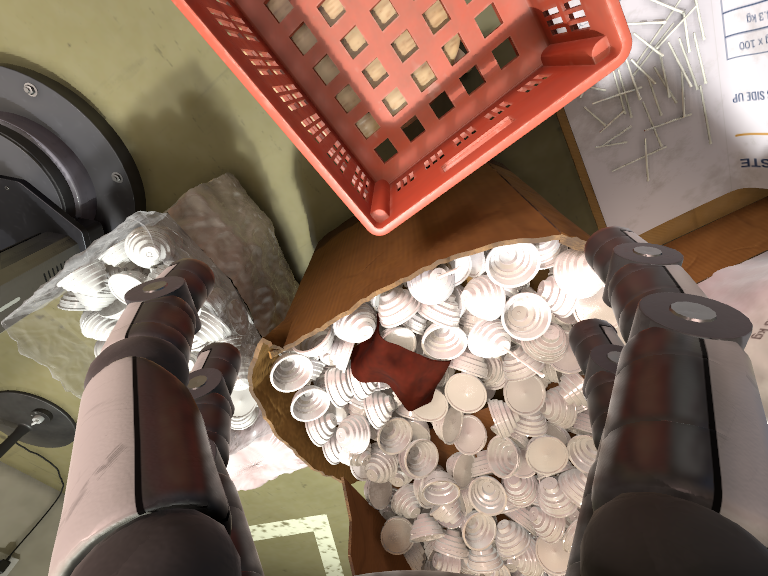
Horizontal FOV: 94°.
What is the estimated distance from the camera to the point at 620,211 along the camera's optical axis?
90.7 centimetres

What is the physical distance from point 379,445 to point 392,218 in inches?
18.91

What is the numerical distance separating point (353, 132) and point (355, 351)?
35.1cm

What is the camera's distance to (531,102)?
15.06 inches

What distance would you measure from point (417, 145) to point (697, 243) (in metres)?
0.851

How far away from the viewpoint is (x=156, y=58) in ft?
2.497

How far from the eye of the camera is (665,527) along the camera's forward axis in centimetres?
3.7

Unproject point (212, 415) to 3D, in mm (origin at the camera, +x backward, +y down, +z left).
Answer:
(-110, 39, 53)

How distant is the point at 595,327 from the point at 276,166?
2.868 ft

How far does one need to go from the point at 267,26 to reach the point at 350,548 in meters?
0.777

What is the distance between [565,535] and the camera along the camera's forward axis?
0.670m

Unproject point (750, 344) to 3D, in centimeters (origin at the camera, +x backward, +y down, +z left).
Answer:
(-69.8, 11.1, -71.8)

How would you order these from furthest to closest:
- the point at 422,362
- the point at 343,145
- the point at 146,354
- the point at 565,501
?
the point at 565,501
the point at 422,362
the point at 343,145
the point at 146,354

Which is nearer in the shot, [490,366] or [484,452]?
[490,366]

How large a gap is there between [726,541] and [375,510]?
924 mm

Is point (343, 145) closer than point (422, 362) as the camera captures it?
Yes

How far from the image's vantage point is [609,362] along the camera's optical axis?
11.4cm

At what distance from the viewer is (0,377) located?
127.6 centimetres

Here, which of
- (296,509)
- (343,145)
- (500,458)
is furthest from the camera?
(296,509)

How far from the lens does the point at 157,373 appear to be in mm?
68

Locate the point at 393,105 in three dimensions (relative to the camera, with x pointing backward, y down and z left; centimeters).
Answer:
(-49.7, -25.4, -1.3)

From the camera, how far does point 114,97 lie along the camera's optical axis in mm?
801

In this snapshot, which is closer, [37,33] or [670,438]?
[670,438]
